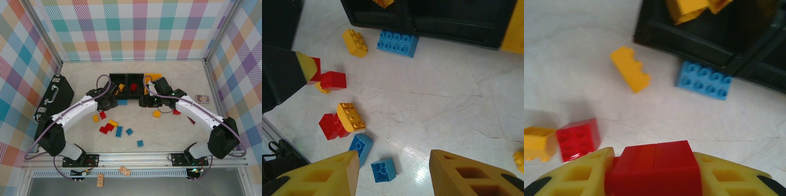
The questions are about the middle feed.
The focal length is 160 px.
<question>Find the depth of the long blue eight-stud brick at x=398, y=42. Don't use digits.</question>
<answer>Twenty-five centimetres</answer>
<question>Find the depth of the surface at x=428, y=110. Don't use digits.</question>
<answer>Twenty-four centimetres</answer>
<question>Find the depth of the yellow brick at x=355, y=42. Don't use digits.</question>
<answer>Twenty-nine centimetres</answer>
